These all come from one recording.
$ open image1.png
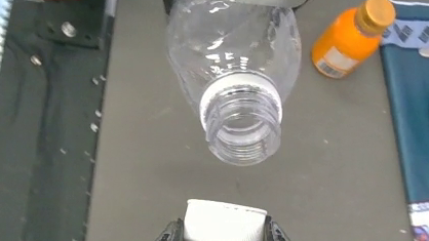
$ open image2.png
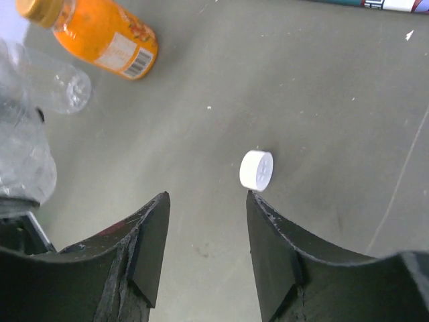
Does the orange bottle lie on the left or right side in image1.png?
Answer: Right
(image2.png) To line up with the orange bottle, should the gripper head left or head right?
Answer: Left
